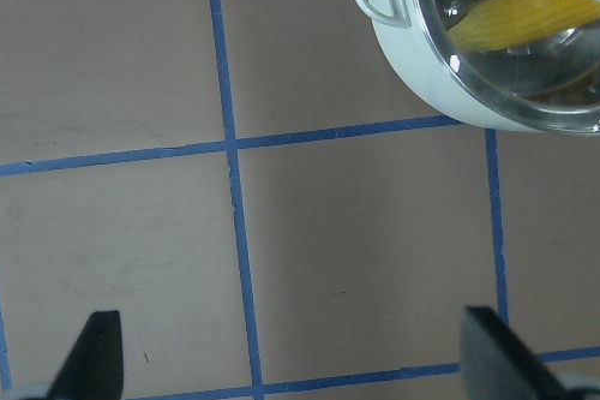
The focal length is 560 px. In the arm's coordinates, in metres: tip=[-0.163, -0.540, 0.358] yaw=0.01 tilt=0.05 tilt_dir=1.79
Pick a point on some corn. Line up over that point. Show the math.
Corn: at (534, 11)
Where the gripper would land: (260, 161)
Gap right in the picture ≈ 0.206 m
Gap up in the picture ≈ 0.123 m
Picture right, in the arm's axes = (cos(yaw), sin(yaw)) = (cos(0.01), sin(0.01)) = (1.000, 0.010)
Picture up, in the arm's axes = (-sin(yaw), cos(yaw)) = (-0.010, 1.000)
Move = gap right × picture right + gap up × picture up = 0.206 × (1.000, 0.010) + 0.123 × (-0.010, 1.000) = (0.205, 0.125) m
Target = tip + move = (-0.163, -0.540) + (0.205, 0.125) = (0.042, -0.415) m
Length of the move = √(0.205² + 0.125²) = 0.240 m
Lined up before moving (within 0.02 m)? 0.240 ≥ 0.02, so no
